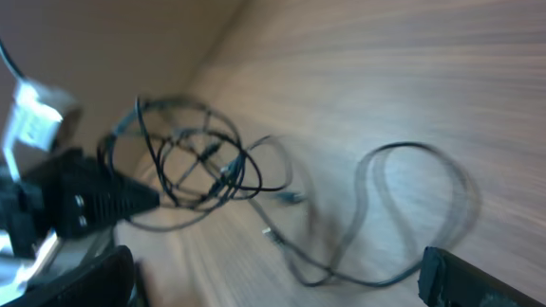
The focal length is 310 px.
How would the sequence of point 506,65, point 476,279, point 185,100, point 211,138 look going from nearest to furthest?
1. point 476,279
2. point 506,65
3. point 211,138
4. point 185,100

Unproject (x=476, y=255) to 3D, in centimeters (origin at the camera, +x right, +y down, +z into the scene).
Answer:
(14.6, 7.3, 21.5)

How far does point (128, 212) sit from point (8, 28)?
763 millimetres

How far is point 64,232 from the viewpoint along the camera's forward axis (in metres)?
0.27

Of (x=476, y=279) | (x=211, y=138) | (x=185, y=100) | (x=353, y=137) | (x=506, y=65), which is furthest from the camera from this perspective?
(x=185, y=100)

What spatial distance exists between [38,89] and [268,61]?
1.423 feet

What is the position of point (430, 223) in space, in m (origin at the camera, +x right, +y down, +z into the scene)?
(0.130, 0.057, 0.249)

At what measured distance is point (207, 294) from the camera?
41.6cm

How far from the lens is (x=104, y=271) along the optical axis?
0.263ft

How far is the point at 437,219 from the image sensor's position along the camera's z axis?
24.6 cm

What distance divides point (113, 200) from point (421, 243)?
0.26m

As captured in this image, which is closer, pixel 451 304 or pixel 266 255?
pixel 451 304

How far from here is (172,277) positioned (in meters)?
0.50

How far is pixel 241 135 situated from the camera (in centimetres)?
55.5

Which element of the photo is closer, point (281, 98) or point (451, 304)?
point (451, 304)

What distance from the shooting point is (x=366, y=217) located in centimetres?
29.5

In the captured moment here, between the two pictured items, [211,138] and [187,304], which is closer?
[187,304]

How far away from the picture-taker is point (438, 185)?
0.26 m

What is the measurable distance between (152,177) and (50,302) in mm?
776

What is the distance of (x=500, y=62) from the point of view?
26.6 centimetres

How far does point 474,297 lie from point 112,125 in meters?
0.97

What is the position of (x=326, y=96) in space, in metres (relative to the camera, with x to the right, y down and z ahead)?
(0.074, -0.080, 0.427)

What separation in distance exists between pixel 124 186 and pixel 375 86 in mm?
292
